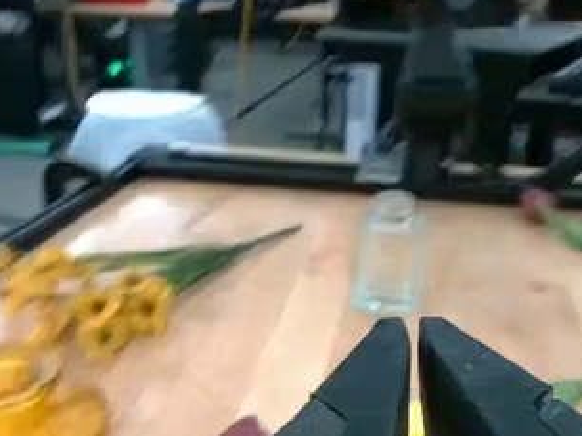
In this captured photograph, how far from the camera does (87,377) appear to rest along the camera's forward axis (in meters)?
0.417

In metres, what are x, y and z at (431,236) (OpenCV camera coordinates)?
(0.148, 0.019, 0.641)

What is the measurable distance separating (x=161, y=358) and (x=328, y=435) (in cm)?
39.1

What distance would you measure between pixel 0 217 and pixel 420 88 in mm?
2738

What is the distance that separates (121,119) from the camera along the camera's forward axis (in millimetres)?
2468

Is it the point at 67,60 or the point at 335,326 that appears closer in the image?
the point at 335,326

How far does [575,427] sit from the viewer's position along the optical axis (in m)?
0.063

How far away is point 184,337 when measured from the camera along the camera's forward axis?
1.513ft

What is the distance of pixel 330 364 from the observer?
1.395ft

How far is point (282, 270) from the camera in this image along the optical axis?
564 mm

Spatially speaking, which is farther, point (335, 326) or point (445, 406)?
point (335, 326)

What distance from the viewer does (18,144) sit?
4.073m

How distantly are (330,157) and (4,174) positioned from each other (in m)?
3.140

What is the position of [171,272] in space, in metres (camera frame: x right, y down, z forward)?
(-0.097, 0.046, 0.525)

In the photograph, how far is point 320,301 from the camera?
1.669 ft

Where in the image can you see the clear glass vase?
(389,253)

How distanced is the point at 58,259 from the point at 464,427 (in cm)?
46.7

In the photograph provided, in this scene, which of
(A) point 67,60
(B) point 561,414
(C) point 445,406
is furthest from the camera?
(A) point 67,60
